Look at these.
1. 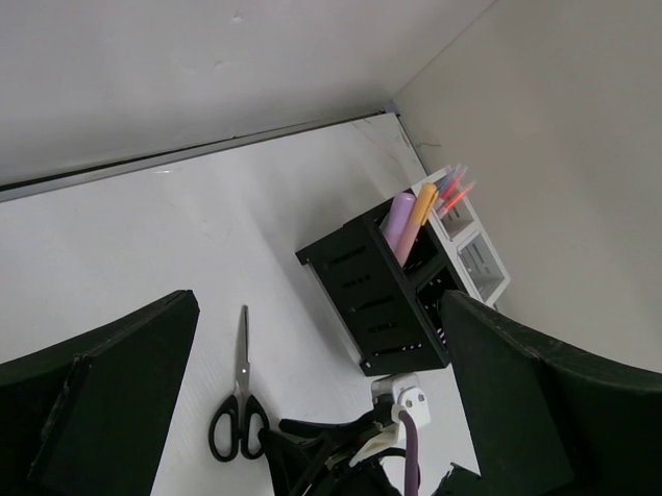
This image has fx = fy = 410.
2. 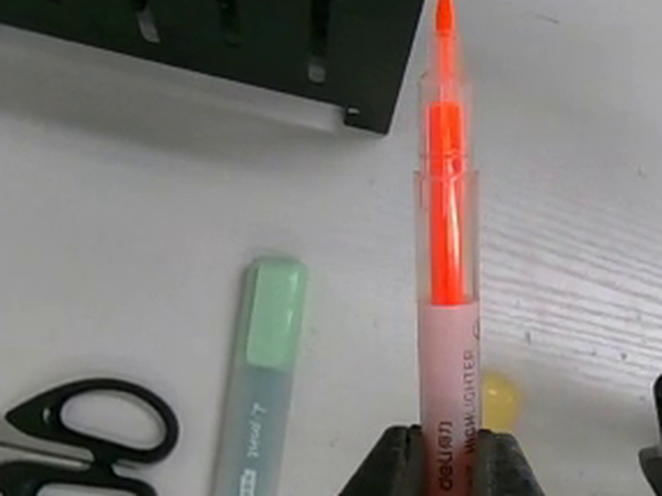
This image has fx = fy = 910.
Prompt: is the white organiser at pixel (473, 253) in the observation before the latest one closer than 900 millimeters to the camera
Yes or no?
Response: Yes

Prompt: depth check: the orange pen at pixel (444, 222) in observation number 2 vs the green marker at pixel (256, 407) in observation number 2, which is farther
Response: It's the green marker.

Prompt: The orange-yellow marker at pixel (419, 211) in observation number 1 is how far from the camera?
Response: The depth is 440 millimeters.

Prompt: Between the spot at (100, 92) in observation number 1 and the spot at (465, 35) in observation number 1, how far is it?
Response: 568 millimeters

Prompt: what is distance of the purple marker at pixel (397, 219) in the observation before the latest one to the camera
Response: It's 444 millimeters away.

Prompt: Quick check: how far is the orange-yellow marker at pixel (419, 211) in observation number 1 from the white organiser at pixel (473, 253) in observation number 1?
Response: Best guess: 185 millimeters.

